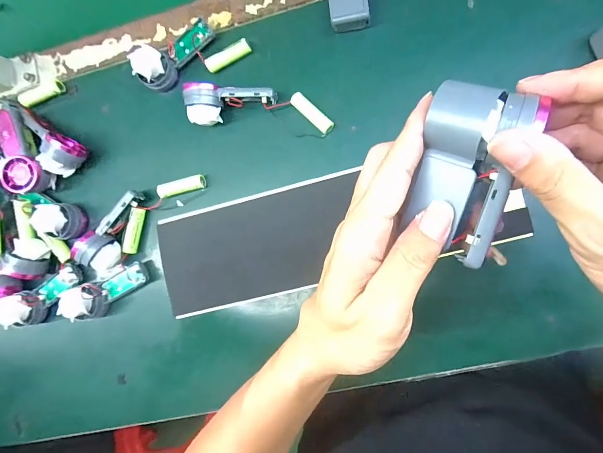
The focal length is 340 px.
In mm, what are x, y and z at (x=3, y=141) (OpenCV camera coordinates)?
(-313, -90, 409)

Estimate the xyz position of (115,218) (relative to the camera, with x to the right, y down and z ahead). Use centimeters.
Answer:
(-19.4, -0.8, 39.3)

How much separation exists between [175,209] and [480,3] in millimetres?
381

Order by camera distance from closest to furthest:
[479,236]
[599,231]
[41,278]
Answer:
[599,231] → [479,236] → [41,278]

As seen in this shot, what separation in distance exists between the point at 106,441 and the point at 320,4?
0.817m

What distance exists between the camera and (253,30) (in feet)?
1.248

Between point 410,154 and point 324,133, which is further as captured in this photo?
point 324,133

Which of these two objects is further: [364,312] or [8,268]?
[8,268]

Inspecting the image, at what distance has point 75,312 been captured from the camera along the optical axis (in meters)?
0.393

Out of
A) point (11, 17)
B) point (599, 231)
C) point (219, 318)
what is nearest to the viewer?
point (599, 231)

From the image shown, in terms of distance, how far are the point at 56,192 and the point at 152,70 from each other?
0.184m

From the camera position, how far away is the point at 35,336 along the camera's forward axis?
0.450 metres

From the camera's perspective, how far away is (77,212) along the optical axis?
41.5 centimetres

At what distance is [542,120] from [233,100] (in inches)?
11.34

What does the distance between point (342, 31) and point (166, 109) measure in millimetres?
215

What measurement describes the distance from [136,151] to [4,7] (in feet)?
0.835

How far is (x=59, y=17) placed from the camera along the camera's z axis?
485 mm

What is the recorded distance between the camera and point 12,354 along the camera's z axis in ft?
1.501

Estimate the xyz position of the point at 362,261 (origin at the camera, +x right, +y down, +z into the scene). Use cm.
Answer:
(3.2, 1.8, 17.6)

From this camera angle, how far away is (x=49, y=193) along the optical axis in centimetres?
43.1

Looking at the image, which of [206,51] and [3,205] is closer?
[206,51]

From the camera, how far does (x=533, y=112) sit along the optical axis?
5.81 inches

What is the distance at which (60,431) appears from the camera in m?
0.431
